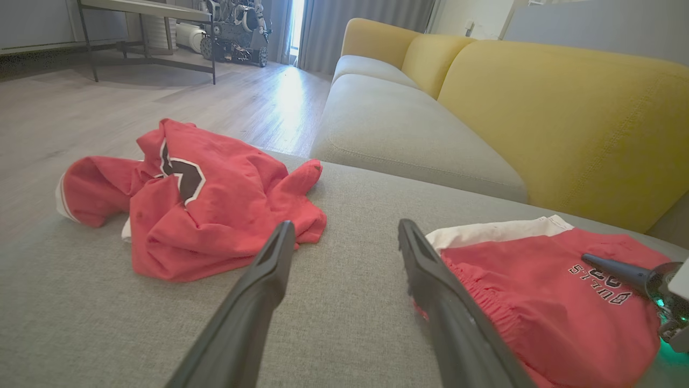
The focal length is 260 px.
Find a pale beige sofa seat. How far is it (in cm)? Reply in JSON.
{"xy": [391, 132], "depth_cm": 68.0}
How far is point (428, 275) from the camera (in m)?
0.08
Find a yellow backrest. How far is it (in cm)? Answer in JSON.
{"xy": [577, 111], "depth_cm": 61.1}
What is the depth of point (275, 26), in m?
3.15
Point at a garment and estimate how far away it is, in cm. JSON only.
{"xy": [209, 193], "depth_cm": 21.2}
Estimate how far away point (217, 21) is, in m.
2.70
